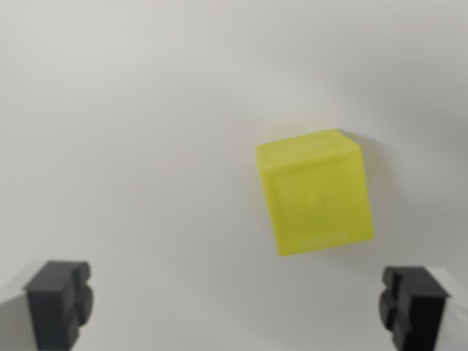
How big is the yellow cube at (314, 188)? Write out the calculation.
Real span ≈ 7.0 cm
Opposite edges: (304, 135), (327, 247)
Apparent span = √((327 - 304)² + (247 - 135)²) = 114 px
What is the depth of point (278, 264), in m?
0.268
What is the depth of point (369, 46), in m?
0.225
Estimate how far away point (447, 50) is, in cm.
22.4
